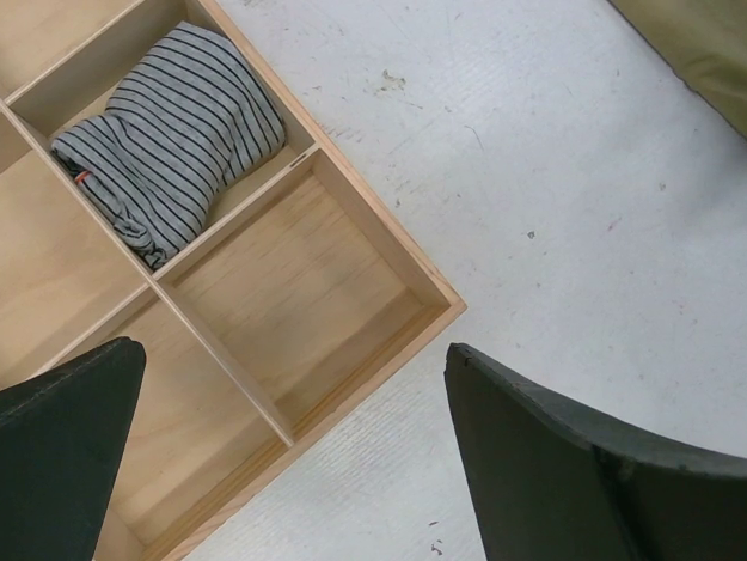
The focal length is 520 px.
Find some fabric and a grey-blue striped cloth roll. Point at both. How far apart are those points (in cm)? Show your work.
Fabric: at (739, 44), depth ≈ 33.0 cm
Grey-blue striped cloth roll: at (187, 128), depth ≈ 25.4 cm
Offset in the image plane ≈ 34.7 cm
Depth offset = 33.0 - 25.4 = 7.6 cm
Straight-line distance = √(offset in the image plane² + depth offset²) = √(34.7² + 7.6²) = 35.5 cm
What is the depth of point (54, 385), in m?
0.103
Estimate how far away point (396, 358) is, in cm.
26.2
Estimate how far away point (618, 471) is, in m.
0.065
